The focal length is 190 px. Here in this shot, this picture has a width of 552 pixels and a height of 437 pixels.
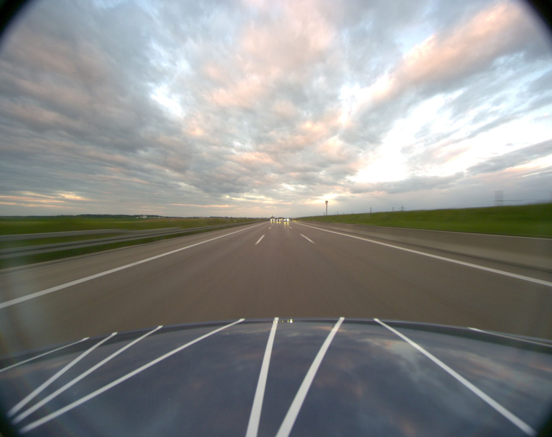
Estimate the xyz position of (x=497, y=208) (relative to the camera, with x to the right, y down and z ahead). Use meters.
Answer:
(32.53, -1.82, 28.64)

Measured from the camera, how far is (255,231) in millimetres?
24558

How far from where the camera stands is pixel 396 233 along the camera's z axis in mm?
11506

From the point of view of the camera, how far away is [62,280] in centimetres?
569

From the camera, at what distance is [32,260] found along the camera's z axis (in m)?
7.33

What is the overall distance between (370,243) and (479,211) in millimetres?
32358

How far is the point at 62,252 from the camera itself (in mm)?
7742

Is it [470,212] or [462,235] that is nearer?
[462,235]

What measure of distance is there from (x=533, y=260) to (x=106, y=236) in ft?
55.0

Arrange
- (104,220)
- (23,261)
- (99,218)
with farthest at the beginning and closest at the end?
1. (104,220)
2. (99,218)
3. (23,261)

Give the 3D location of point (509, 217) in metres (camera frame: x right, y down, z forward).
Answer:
(30.21, -0.37, 25.24)

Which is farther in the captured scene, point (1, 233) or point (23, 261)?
point (1, 233)

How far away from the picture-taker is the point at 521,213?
2472cm

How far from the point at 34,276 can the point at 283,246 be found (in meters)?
9.58

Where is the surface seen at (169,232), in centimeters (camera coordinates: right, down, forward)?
(-1016, 107, 1833)

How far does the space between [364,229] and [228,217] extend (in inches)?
1521

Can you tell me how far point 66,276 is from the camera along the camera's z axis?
6.16 meters

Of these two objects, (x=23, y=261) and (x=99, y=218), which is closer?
(x=23, y=261)

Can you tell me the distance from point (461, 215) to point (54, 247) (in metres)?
47.3

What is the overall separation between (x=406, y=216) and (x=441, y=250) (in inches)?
1765

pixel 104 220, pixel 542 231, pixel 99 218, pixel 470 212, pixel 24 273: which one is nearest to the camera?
pixel 542 231

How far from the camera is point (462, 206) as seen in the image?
3545cm

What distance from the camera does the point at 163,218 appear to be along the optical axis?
72.0ft
